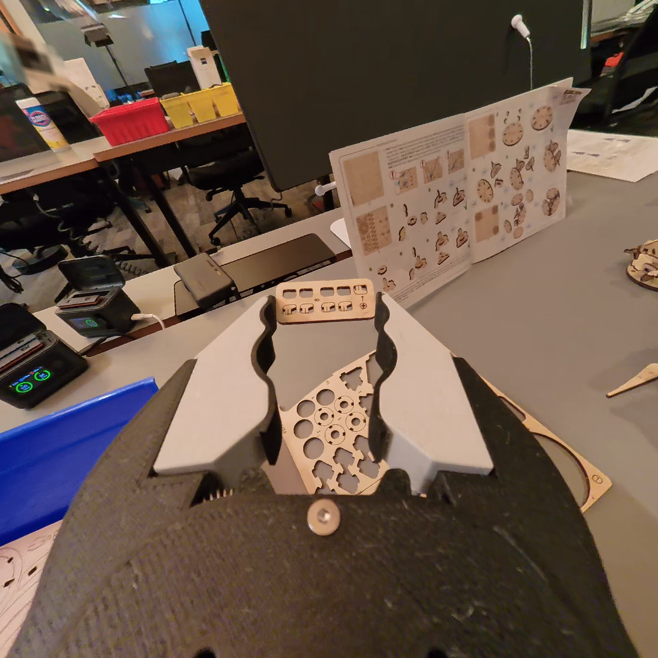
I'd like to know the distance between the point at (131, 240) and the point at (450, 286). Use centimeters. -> 287.3 centimeters
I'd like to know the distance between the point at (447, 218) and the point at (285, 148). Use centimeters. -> 19.3 centimeters
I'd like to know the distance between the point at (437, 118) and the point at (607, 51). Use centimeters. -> 277.6 centimeters
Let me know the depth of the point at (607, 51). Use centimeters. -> 181.4 centimeters
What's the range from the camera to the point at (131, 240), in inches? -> 94.6 inches
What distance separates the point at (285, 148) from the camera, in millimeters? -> 259 millimeters
